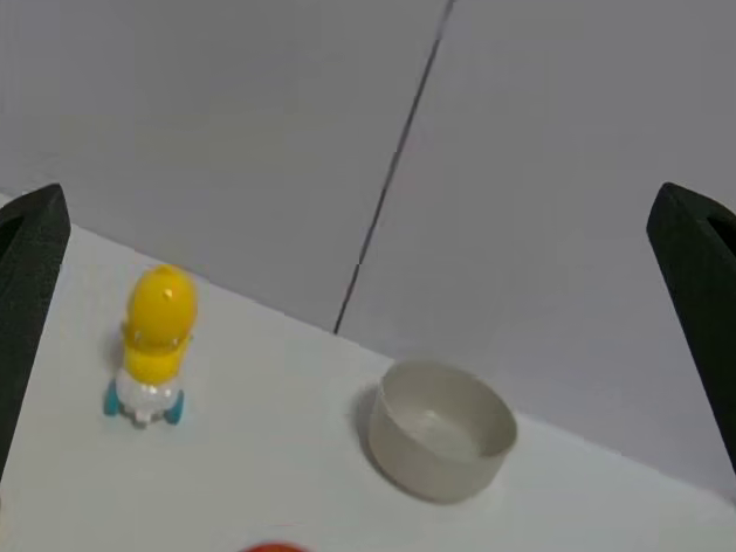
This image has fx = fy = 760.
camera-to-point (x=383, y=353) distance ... 0.738 metres.
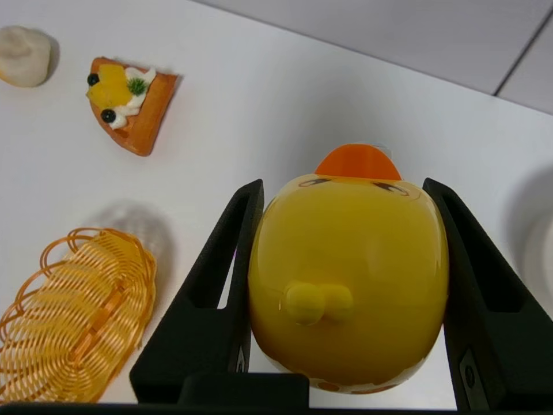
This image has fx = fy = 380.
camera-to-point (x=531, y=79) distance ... 0.281 metres.
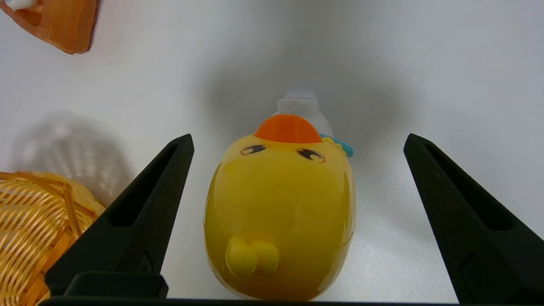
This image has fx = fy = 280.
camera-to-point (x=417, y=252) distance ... 0.190 metres.
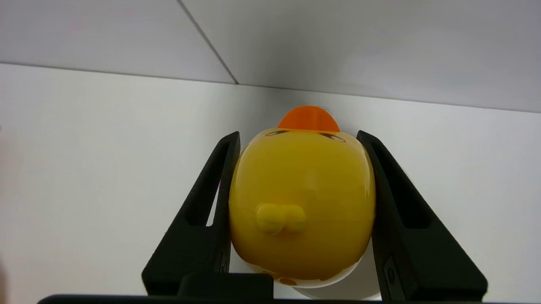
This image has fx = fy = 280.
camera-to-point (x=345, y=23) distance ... 0.173 metres.
